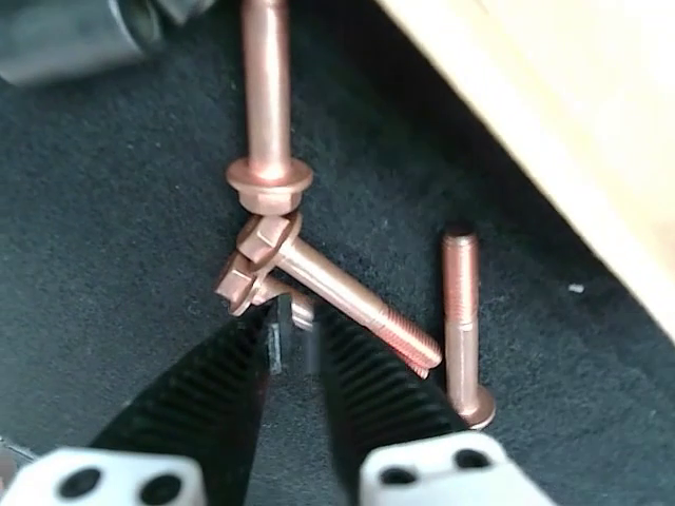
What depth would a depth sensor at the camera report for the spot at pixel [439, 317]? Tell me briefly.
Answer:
It's about 14.7 cm away.
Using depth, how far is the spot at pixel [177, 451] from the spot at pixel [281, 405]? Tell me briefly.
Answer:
About 11.5 cm, straight-line.
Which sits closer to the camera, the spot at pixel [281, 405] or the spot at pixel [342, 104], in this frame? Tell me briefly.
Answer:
The spot at pixel [342, 104] sits closer.
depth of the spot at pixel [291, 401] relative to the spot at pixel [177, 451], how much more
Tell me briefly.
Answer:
About 10.8 cm further away.
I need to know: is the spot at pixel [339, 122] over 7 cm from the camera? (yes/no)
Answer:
yes
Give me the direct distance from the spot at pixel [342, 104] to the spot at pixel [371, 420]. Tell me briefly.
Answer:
Around 7.5 cm.
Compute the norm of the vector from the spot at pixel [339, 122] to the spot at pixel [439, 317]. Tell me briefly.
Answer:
6.7 cm or so.
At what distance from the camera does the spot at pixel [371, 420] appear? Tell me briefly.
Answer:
Estimated at 8.9 cm.
